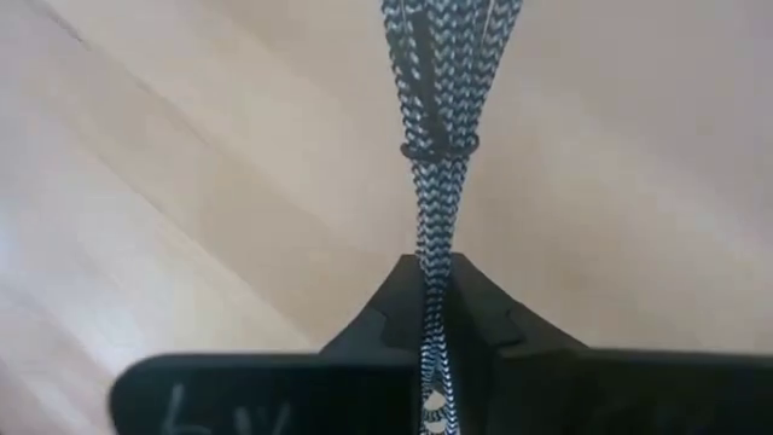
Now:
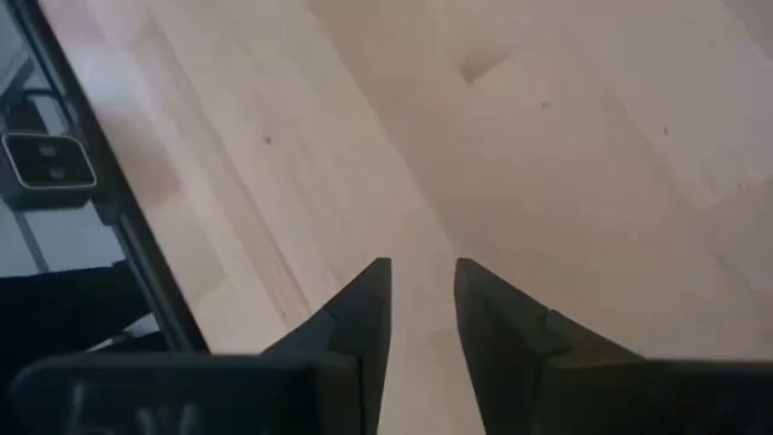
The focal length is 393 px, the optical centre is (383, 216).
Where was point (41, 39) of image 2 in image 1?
out of view
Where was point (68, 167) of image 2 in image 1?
out of view
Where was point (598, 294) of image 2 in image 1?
out of view
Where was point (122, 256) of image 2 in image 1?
out of view
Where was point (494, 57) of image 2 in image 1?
hidden
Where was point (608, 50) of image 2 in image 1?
[609, 254]
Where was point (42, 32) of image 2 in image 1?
out of view
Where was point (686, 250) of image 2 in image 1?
out of view
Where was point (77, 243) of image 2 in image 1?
out of view
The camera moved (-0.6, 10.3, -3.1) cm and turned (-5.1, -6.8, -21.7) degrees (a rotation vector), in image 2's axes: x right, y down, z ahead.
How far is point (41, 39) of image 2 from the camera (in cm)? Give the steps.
Match in image 1: out of view, so can't triangulate
Depth ≈ 29.5 cm
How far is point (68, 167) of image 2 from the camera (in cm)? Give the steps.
Match in image 1: out of view, so can't triangulate
Depth ≈ 26.2 cm
